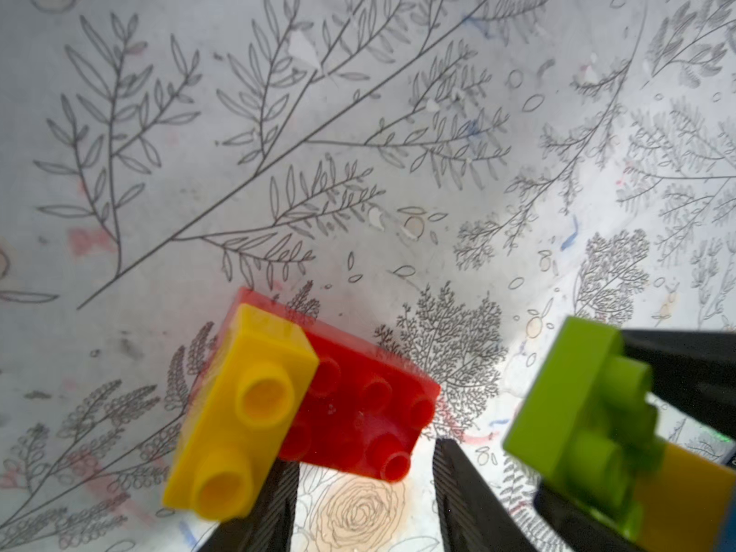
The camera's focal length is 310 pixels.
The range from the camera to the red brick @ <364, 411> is eight centimetres.
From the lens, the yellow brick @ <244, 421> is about five centimetres away.
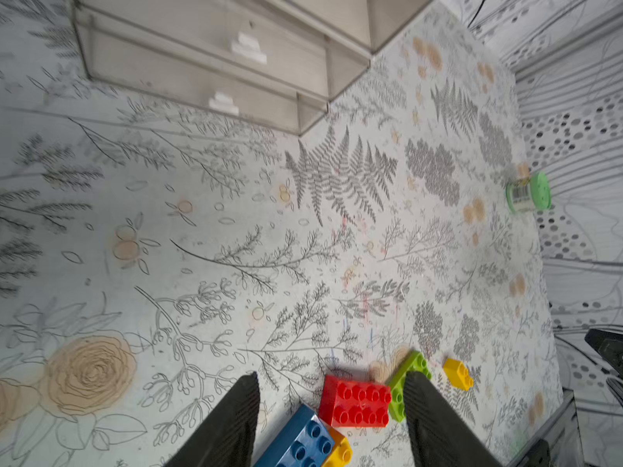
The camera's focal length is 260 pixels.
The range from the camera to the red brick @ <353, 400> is twenty-two centimetres.
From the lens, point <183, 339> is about eighteen centimetres away.
